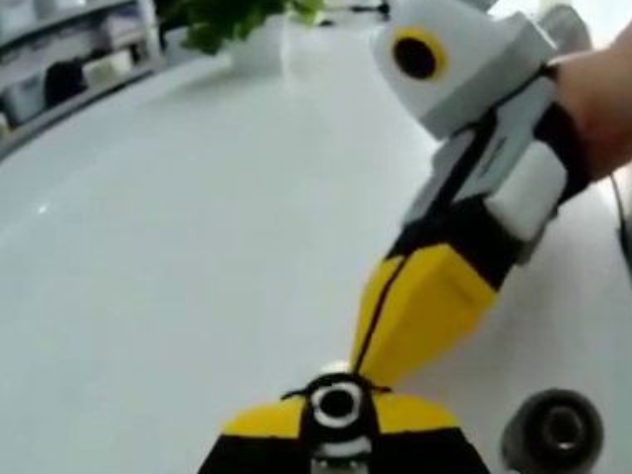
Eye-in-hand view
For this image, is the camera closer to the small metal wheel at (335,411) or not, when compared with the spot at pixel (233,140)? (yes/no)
Yes
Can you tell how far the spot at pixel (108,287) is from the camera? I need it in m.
I'd estimate 0.216 metres.
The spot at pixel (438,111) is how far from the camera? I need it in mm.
Close to 158 millimetres.
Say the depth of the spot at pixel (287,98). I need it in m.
Its depth is about 0.514 metres.
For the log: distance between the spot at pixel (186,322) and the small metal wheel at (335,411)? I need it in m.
I'd say 0.105 metres.
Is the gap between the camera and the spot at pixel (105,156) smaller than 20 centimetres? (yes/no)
No
